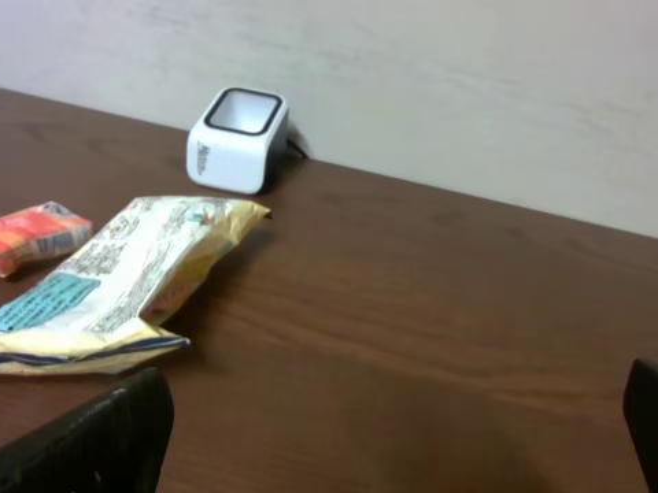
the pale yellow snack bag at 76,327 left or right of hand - Left
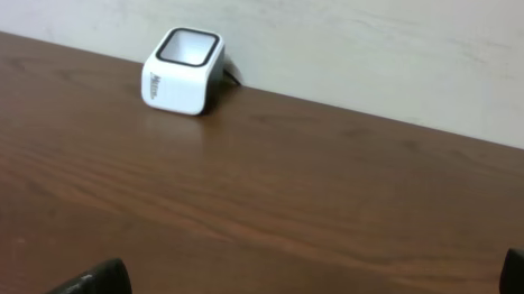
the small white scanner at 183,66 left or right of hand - Left
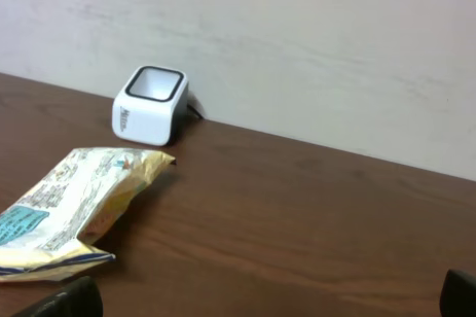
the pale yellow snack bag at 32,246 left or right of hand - Left
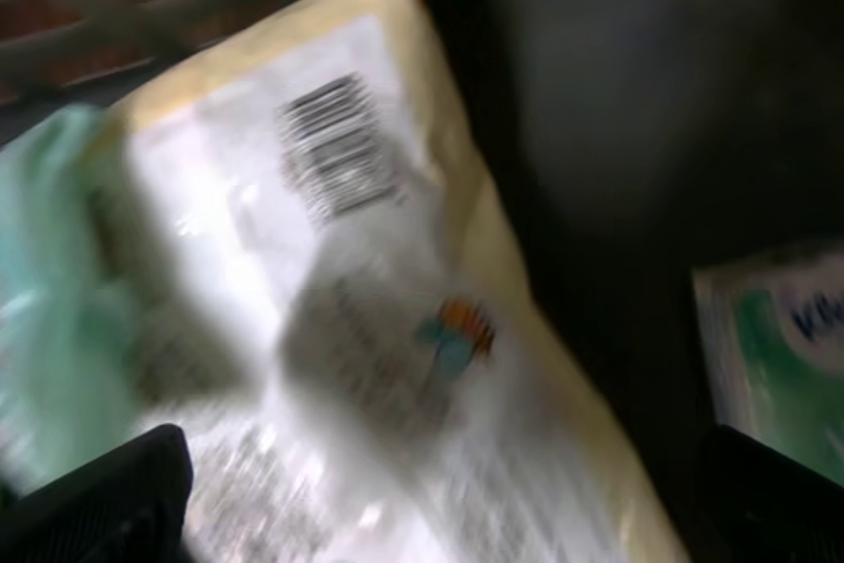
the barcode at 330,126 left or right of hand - Left
